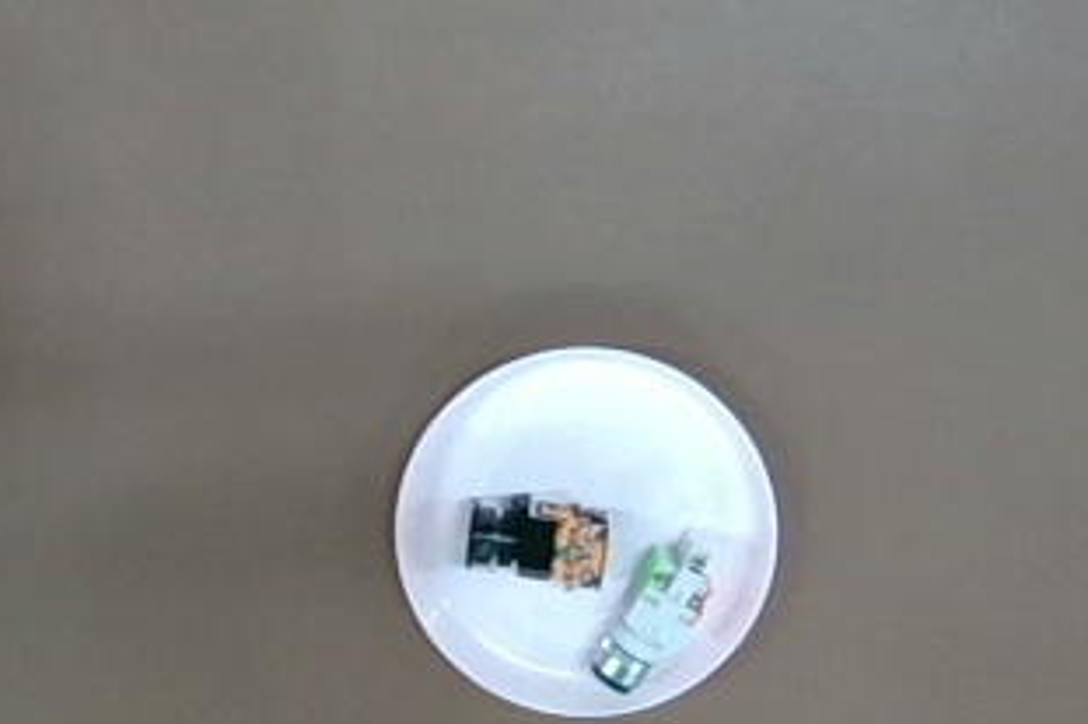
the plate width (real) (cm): 18
